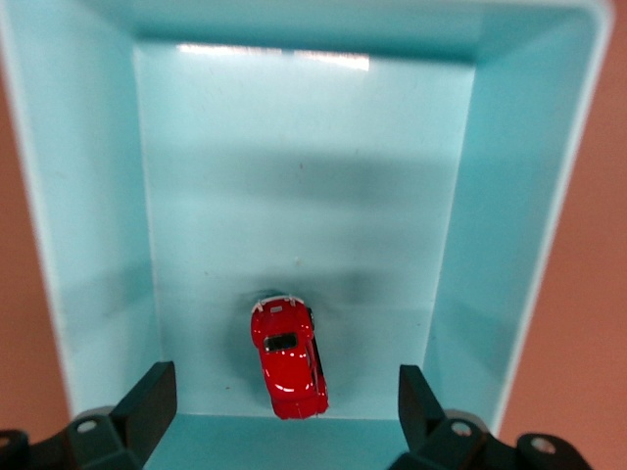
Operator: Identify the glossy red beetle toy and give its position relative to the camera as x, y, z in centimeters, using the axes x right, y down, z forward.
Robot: [-2.4, 6.0, 26.2]
